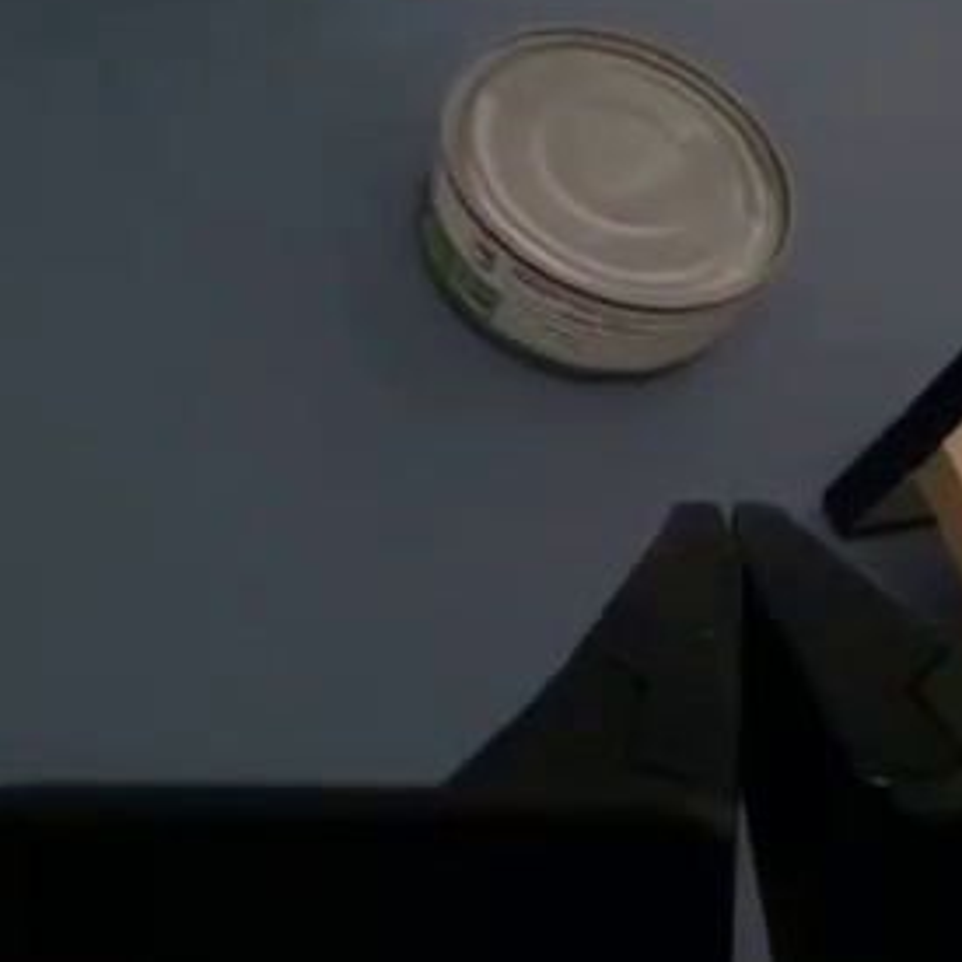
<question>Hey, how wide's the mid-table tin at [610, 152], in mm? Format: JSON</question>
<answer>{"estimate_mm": 80}</answer>
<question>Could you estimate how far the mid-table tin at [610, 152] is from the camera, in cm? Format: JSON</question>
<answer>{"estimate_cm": 26.5}</answer>
